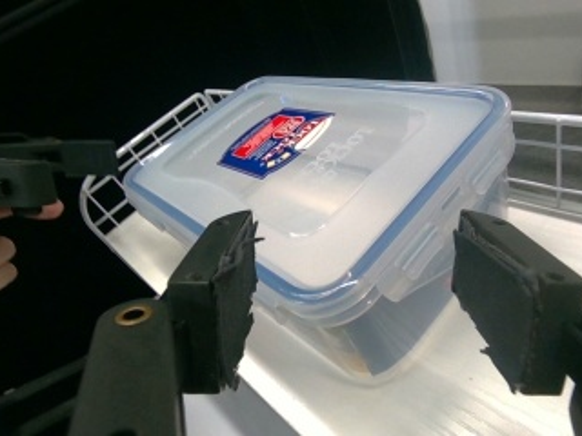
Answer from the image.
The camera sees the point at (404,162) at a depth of 13.6 centimeters.
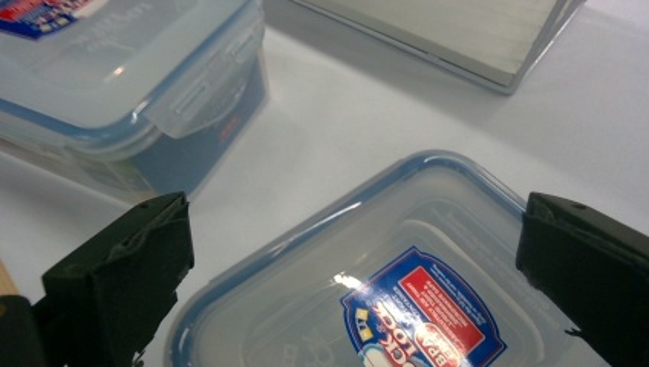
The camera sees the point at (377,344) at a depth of 8.9 centimeters.
